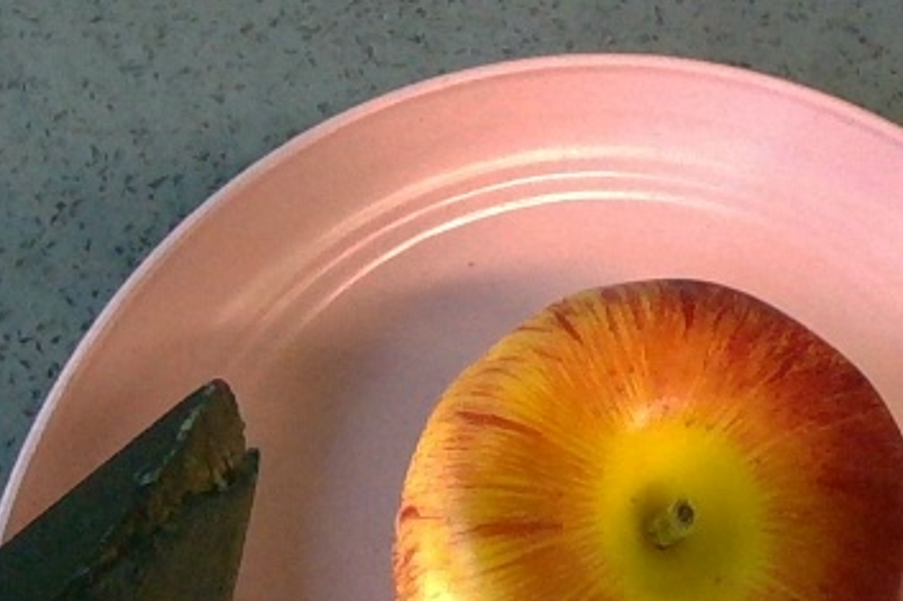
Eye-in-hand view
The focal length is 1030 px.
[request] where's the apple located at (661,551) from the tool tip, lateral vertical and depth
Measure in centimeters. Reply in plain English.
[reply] 0.2 cm right, 2.5 cm down and 0.2 cm forward in the hand's frame.
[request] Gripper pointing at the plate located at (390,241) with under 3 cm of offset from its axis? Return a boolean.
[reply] False
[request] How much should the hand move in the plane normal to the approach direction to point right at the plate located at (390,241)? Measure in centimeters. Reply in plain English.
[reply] The in-plane displacement from the gripper axis to the plate located at (390,241) amounts to 4.2 cm left and 4.0 cm down.
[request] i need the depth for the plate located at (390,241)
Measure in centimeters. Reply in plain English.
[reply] Somewhere near 19.9 cm.
